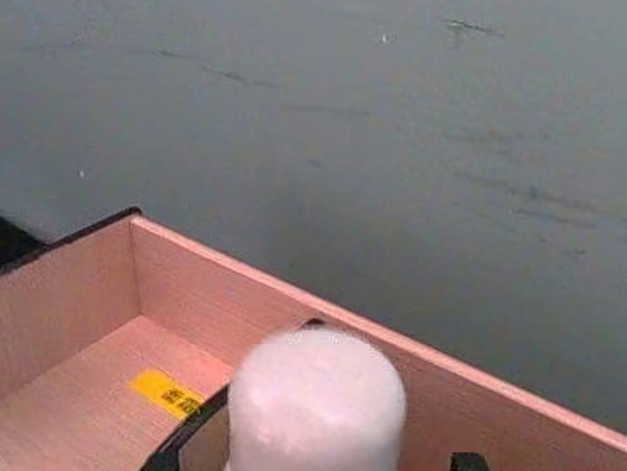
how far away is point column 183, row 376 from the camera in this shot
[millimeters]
286 millimetres

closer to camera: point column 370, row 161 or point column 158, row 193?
point column 370, row 161

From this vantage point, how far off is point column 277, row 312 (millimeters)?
258 millimetres

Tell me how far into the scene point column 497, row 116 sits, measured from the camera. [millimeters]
268 millimetres

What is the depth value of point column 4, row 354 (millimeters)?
263 millimetres

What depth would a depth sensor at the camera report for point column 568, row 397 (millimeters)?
300 millimetres

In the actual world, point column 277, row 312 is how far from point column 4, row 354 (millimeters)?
113 millimetres

